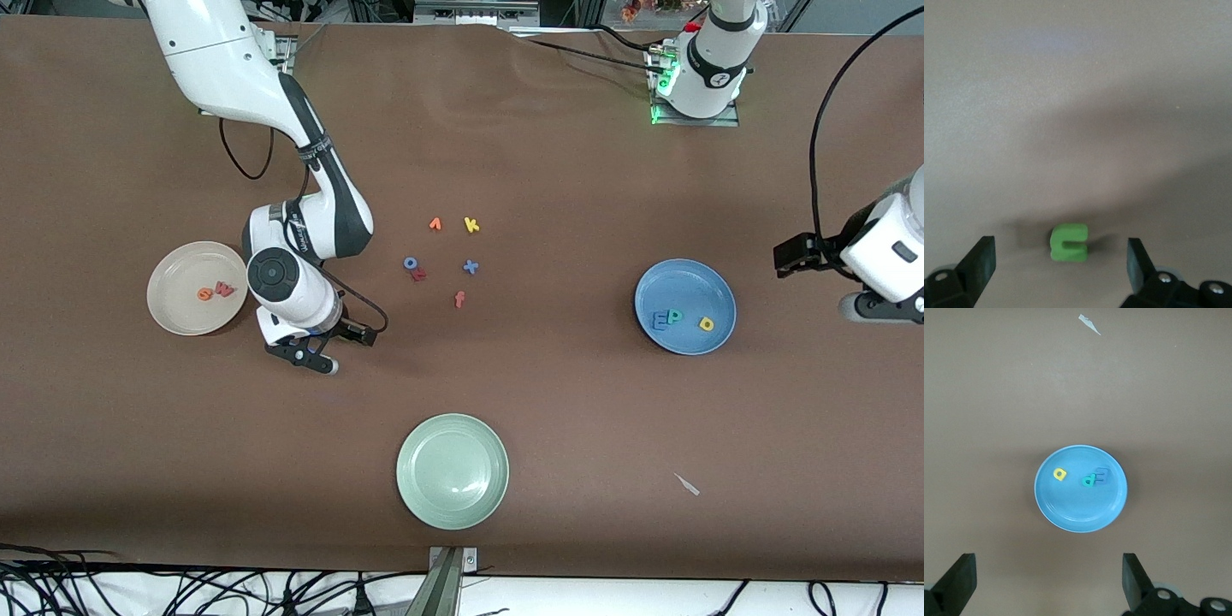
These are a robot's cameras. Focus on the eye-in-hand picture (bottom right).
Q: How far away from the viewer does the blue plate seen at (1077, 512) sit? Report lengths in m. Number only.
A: 0.564
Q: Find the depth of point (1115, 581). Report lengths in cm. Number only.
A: 60.9
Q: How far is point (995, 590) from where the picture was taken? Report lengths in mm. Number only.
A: 615
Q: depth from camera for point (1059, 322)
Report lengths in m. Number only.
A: 0.488
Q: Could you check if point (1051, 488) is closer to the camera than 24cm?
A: nope
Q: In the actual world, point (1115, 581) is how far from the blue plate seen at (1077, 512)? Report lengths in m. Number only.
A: 0.206
